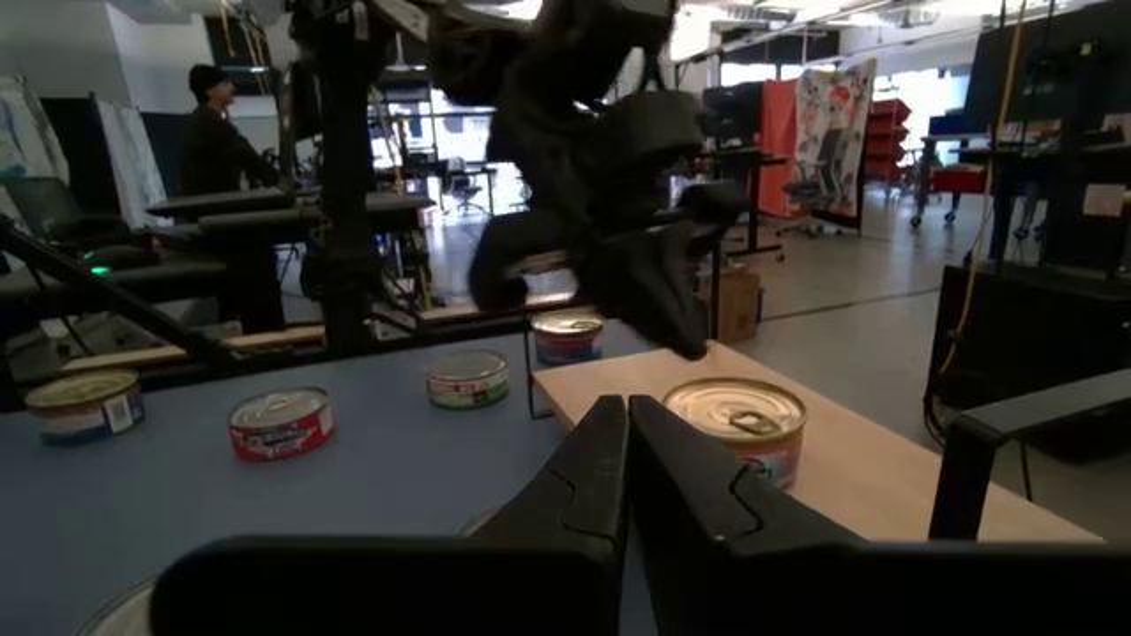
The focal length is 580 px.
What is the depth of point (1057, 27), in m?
2.026
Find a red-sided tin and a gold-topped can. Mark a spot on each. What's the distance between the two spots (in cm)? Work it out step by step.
Red-sided tin: pixel (280, 424), depth: about 48.1 cm
Gold-topped can: pixel (739, 408), depth: about 35.8 cm
Gap in the image plane: about 35.2 cm
Depth gap = 48.1 - 35.8 = 12.3 cm
Total distance = sqrt(gap in the image plane^2 + depth gap^2) = sqrt(35.2^2 + 12.3^2) = 37.3 cm
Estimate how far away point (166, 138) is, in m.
4.600
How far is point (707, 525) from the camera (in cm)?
6.1
